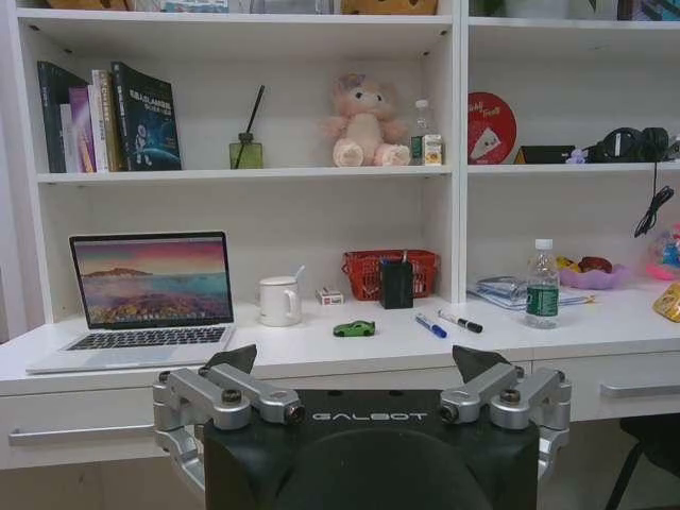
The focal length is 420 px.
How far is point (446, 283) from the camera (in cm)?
108.6
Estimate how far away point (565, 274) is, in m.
1.171
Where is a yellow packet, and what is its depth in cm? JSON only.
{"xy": [669, 303], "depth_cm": 88.0}
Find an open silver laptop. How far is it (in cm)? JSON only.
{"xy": [152, 281], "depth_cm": 84.0}
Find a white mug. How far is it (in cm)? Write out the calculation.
Pixel: (278, 301)
Edge pixels: (282, 276), (282, 326)
Size in the image = 326 − 276 = 50 px
Actual size ≈ 10.7 cm
Depth = focal length × actual size / size in the image = 420 × 10.7 / 50 = 89.9 cm
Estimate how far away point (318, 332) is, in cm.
85.2
